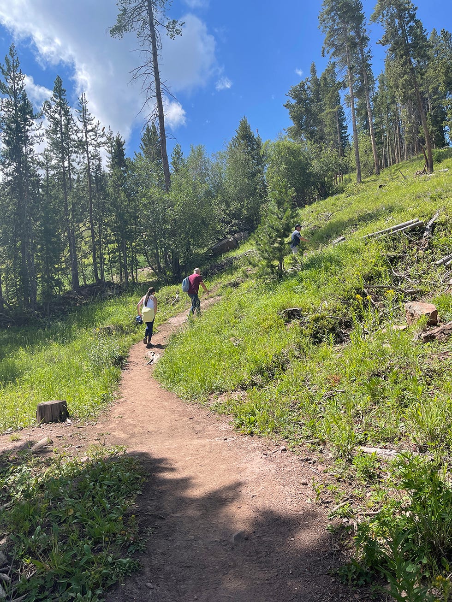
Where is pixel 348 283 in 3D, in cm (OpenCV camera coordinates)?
(281, -40, 758)

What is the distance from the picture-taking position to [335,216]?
626 inches

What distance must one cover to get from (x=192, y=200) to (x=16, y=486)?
19.1 metres

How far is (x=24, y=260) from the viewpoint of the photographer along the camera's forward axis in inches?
972

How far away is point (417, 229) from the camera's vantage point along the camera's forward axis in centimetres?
858

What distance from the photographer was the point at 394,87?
1019 inches

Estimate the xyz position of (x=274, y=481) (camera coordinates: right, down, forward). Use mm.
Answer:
(499, 1871, 3424)

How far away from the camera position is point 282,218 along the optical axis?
10.1 metres

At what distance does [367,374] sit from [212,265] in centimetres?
1654

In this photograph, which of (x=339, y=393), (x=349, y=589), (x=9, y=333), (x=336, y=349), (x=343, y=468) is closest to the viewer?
(x=349, y=589)

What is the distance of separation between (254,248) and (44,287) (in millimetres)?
18426

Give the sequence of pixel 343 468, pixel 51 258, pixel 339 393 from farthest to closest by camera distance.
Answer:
pixel 51 258 → pixel 339 393 → pixel 343 468

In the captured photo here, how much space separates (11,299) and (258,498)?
29.9 m

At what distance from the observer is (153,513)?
3.15m

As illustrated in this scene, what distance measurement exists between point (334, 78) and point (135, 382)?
110ft

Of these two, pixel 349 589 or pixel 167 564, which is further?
pixel 167 564

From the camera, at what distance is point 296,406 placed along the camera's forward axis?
4660 mm

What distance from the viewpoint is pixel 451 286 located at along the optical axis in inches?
248

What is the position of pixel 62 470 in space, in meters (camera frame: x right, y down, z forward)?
(-1.88, 1.95, 3.81)

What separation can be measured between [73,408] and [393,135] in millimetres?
57897

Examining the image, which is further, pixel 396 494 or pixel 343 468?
pixel 343 468

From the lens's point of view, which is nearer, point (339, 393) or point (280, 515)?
point (280, 515)

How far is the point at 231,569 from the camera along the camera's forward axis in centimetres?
246
